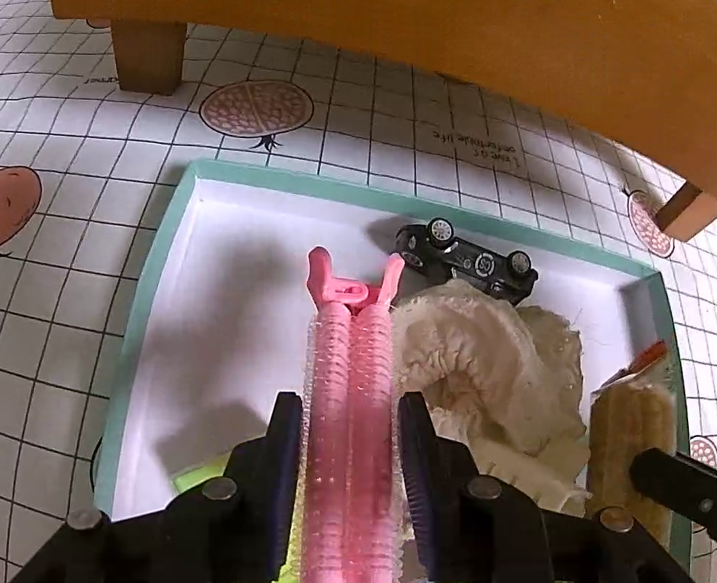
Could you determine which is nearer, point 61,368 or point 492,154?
point 61,368

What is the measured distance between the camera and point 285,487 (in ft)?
0.281

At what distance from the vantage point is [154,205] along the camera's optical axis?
214 mm

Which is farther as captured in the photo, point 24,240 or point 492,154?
point 492,154

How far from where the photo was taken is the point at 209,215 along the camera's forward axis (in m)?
0.215

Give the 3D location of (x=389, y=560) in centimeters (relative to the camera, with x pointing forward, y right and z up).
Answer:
(9.7, 0.8, -6.8)

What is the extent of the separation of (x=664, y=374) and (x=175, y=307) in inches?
8.78

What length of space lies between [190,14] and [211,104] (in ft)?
0.542

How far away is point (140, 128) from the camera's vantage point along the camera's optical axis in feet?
0.762

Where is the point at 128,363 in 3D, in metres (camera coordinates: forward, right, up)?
(0.155, -0.090, -0.028)

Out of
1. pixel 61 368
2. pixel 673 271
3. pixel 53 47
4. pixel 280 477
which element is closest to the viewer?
pixel 280 477

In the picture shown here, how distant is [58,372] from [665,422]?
265 millimetres

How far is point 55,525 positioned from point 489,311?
0.681 ft

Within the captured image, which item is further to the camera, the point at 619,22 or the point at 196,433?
the point at 196,433

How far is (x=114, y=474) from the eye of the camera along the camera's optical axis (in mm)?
140

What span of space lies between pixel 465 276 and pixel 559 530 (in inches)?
5.79

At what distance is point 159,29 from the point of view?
0.203 m

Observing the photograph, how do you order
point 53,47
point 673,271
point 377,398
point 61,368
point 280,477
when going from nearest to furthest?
point 280,477
point 377,398
point 61,368
point 53,47
point 673,271

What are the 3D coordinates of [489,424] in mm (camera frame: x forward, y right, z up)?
(173, 55, -55)

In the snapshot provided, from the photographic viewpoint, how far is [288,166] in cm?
24.2

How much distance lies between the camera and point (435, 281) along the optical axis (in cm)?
22.1

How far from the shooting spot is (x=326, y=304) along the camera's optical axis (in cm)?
13.3

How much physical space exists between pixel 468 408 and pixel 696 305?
10.46 inches
